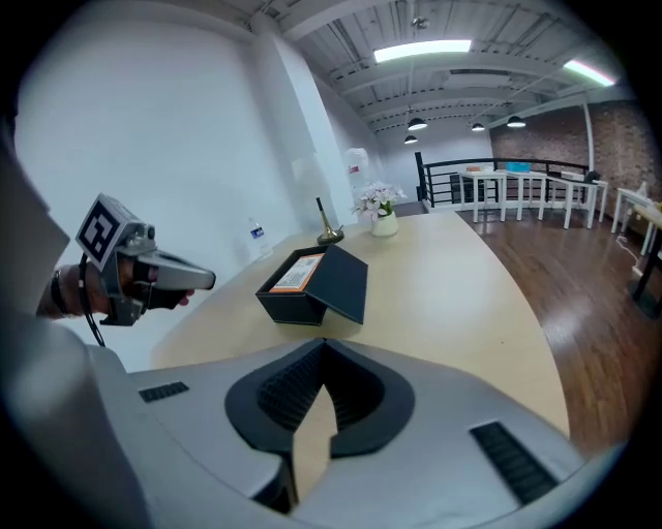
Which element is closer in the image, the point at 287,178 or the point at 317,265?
the point at 317,265

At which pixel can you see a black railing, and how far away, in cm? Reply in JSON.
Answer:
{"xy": [441, 179], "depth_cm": 318.5}

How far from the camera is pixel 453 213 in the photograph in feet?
1.960

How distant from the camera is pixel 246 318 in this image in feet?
1.274

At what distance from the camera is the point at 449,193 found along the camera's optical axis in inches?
120.17

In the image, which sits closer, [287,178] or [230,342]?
[230,342]

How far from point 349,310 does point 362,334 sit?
49mm

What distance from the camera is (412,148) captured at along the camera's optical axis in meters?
4.685

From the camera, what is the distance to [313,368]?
89 millimetres

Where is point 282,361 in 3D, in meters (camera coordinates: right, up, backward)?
(-0.026, -0.054, -0.074)

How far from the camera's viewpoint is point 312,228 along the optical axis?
1343mm

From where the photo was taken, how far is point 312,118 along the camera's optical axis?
98.0 centimetres

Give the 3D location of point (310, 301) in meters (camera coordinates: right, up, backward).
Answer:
(-0.035, -0.071, -0.276)

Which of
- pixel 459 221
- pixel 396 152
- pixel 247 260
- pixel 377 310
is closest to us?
pixel 377 310

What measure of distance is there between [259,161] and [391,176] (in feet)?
19.925

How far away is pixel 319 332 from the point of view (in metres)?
0.289

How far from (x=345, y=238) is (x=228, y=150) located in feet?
2.704

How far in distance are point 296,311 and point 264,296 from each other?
0.073 metres
